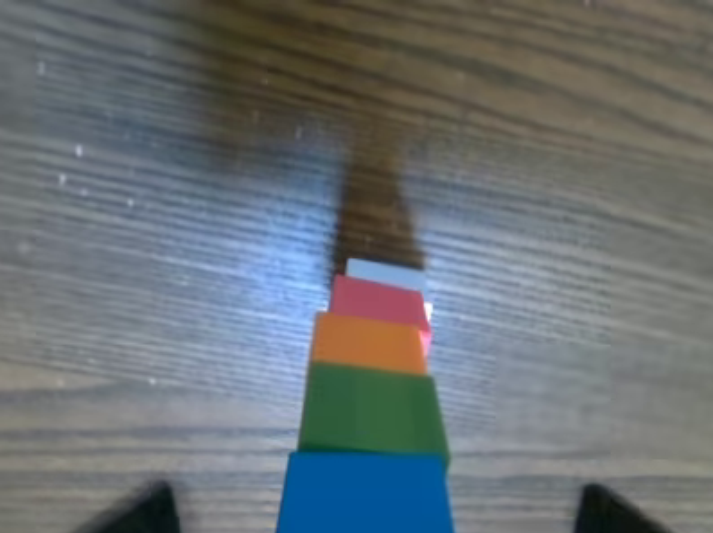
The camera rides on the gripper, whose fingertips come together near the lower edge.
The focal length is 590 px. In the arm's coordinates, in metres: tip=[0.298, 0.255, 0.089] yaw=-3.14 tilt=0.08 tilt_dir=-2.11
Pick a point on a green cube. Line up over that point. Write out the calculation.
Green cube: pixel (370, 413)
Spot straight below the gripper: (379, 492)
Offset right in the image ~ -0.002 m
Offset up in the image ~ 0.002 m
Image right, in the arm's axes = (cos(yaw), sin(yaw)) = (cos(-3.14), sin(-3.14)) = (-1.000, -0.002)
Image up, in the arm's axes = (-sin(yaw), cos(yaw)) = (0.002, -1.000)
Move = offset right * image right + offset up * image up = -0.002 * (-1.000, -0.002) + 0.002 * (0.002, -1.000) = (0.002, -0.002) m
Goal = tip + move = (0.298, 0.255) + (0.002, -0.002) = (0.300, 0.253) m
Length of the move = sqrt(0.002**2 + (-0.002)**2) = 0.003 m
Lined up to begin with (within 0.02 m)? 0.003 < 0.02, so yes
